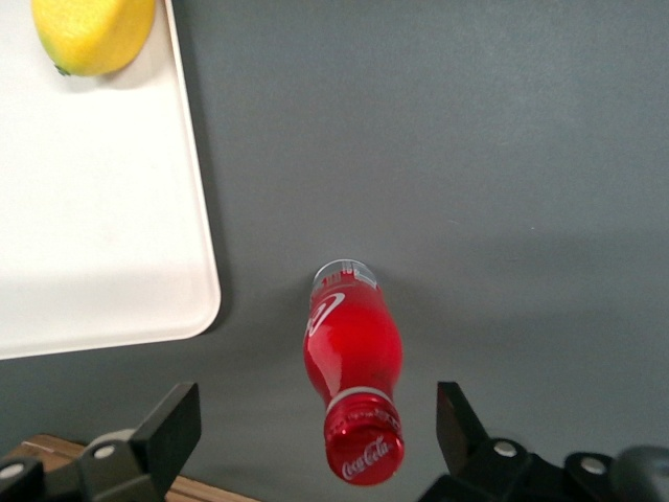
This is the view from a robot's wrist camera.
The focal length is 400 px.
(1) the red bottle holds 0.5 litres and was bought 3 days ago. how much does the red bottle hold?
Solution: the red bottle holds 0.5 litres.
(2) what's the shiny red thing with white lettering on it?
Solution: it's a coca-cola bottle.
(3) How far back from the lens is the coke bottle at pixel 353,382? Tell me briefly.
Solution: Estimated at 155 mm.
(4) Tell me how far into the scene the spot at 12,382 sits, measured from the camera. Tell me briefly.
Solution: I'd estimate 309 mm.
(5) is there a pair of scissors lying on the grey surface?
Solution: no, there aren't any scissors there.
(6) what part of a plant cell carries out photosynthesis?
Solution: the chloroplast
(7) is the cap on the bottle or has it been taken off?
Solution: the cap is on, so the bottle is closed.
